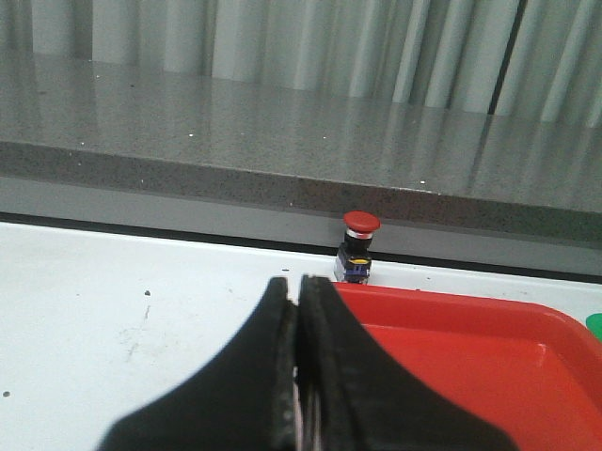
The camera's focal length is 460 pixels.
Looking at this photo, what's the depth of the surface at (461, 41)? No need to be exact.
101 cm
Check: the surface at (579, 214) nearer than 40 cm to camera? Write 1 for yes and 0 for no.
0
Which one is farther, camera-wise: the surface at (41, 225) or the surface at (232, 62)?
the surface at (232, 62)
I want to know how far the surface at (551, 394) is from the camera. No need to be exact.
38 cm
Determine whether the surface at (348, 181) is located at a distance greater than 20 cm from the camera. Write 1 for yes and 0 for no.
1
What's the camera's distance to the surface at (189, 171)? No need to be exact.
51 cm
